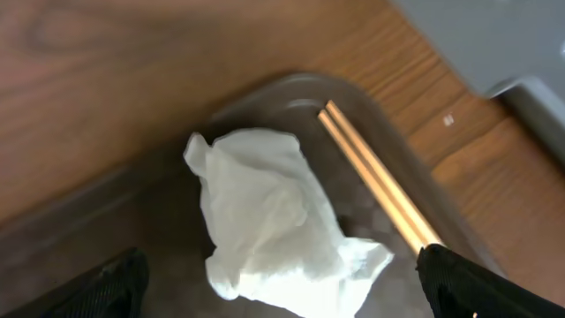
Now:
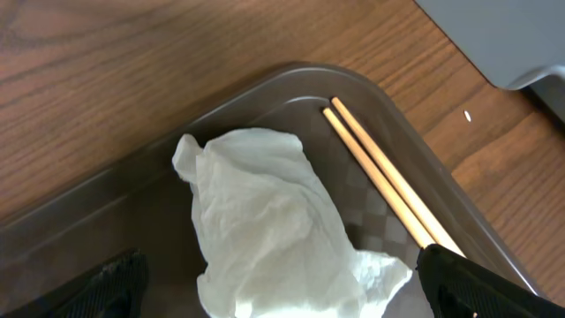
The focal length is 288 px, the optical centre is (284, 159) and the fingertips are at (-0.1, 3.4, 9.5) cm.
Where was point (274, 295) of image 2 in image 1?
[274, 274]
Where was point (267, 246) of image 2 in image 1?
[268, 233]
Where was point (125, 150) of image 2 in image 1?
[141, 148]
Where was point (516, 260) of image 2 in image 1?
[487, 249]
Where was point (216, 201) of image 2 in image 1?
[224, 193]
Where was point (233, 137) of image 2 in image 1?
[238, 137]
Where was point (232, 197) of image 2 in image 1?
[237, 190]
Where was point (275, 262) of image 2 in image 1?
[275, 246]
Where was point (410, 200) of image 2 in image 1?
[396, 194]
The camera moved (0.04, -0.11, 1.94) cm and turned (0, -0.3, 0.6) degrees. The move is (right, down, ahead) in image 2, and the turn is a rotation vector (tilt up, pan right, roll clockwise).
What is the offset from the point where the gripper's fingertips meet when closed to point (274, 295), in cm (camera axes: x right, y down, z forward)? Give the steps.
Same point in image 1: (274, 274)
Lens distortion: small
Without the rotation = (274, 274) rotated by (0, 0.3, -0.6) degrees = (277, 274)
Disparity in y = 274 - 295 = -21 px
Pixels from centre = 274 - 159 = 115 px
Depth = (focal length * move down - pixels from centre * move ahead) / disparity = (288 * (-0.11) - 115 * 1.94) / (-21) = (-31.68 - 223.1) / (-21) = -254.78 / (-21) = 12.1 cm
Right of the camera = (x - centre x) * depth / focal length = (274 - 284) * 12.1 / 288 = -0.4 cm
Down from the camera = (y - centre y) * depth / focal length = (295 - 159) * 12.1 / 288 = 5.7 cm
Offset = (right, down, depth) - fingertips = (-0.4, 5.7, 12.1) - (-0.1, 3.4, 9.5) = (-0.3, 2.3, 2.6) cm
Would closing now pinch that exact spot? no
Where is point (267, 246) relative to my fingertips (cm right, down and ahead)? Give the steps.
Same point in image 1: (268, 233)
Lens distortion: small
Without the rotation = (268, 233) rotated by (0, 0.3, -0.6) degrees = (270, 233)
Disparity in y = 233 - 246 = -13 px
Pixels from centre = 233 - 159 = 74 px
Depth = (focal length * move down - pixels from centre * move ahead) / disparity = (288 * (-0.11) - 74 * 1.94) / (-13) = (-31.68 - 143.56) / (-13) = -175.24 / (-13) = 13.5 cm
Right of the camera = (x - centre x) * depth / focal length = (267 - 284) * 13.5 / 288 = -0.8 cm
Down from the camera = (y - centre y) * depth / focal length = (246 - 159) * 13.5 / 288 = 4.1 cm
Offset = (right, down, depth) - fingertips = (-0.8, 4.1, 13.5) - (-0.1, 3.4, 9.5) = (-0.7, 0.7, 4.0) cm
Would closing now pinch that exact spot? no
